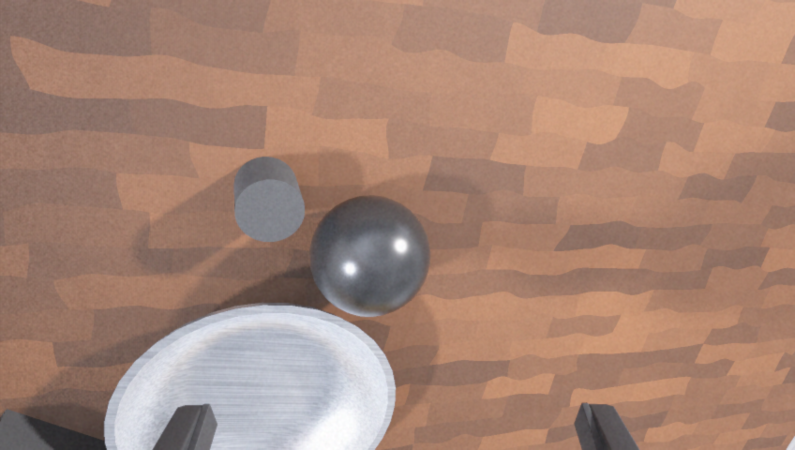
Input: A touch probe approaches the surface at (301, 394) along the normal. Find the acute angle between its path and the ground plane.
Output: Approximately 90 degrees.
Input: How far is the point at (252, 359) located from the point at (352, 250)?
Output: Approximately 7.4cm.
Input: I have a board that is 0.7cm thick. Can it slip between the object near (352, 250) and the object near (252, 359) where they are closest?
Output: No.
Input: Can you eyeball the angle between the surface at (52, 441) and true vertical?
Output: Approximately 0 degrees.
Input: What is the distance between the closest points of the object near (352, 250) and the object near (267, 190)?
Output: Approximately 0.6cm.
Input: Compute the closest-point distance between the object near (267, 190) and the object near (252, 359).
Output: Approximately 2.2cm.
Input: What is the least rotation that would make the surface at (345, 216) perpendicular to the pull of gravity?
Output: Approximately 79 degrees.
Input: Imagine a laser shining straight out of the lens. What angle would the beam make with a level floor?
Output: Approximately 59 degrees.
